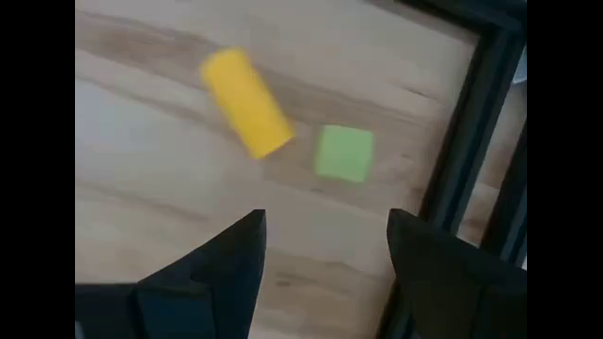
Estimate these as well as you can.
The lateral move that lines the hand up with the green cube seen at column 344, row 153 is 0.016 metres right.
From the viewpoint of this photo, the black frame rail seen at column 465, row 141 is 0.198 metres away.
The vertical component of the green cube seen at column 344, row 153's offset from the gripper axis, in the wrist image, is 0.003 metres up.
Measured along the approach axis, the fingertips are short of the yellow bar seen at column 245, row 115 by 0.077 metres.
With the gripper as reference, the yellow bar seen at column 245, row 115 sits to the left.
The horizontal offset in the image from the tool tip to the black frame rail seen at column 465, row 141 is 0.098 metres right.
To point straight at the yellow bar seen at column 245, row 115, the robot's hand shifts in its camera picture up.
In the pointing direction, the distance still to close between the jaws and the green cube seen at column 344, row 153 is 0.075 metres.
